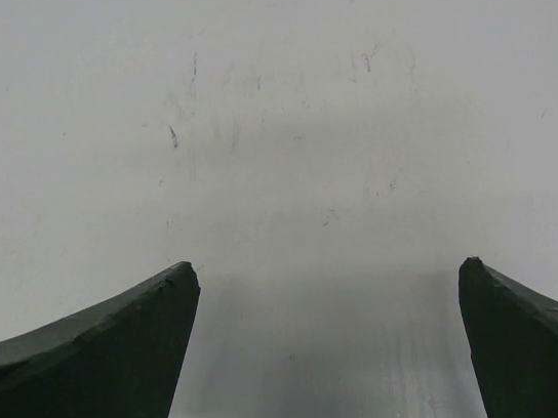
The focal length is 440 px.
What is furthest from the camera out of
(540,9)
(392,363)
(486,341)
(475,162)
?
(540,9)

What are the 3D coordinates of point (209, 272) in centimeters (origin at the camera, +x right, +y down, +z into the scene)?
(-2.9, 2.7, 19.5)

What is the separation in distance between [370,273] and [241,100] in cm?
10.7

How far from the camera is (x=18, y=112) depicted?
0.244 m

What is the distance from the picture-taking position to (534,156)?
0.188 m

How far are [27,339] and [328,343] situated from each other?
0.113 meters

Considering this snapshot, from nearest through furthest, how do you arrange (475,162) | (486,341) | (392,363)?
(486,341) < (392,363) < (475,162)

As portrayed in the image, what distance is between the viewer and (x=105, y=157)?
225 mm

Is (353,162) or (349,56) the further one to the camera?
(349,56)

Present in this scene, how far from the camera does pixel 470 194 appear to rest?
18.7 centimetres

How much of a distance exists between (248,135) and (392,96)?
0.072 m

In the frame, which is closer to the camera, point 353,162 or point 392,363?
point 392,363

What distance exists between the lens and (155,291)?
117 millimetres

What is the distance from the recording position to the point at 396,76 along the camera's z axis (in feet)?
0.707

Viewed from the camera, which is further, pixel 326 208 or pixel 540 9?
pixel 540 9

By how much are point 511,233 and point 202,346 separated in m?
0.137

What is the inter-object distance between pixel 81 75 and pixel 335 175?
0.484 ft

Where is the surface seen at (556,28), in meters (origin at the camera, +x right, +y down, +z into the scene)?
(0.141, -0.092, 0.210)

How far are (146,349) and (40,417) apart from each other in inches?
1.51

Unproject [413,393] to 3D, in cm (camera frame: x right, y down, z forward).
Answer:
(5.2, 7.1, 16.2)

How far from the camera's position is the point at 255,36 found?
23.9 centimetres

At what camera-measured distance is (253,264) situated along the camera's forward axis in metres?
0.192

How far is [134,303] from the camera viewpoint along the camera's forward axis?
0.350 ft
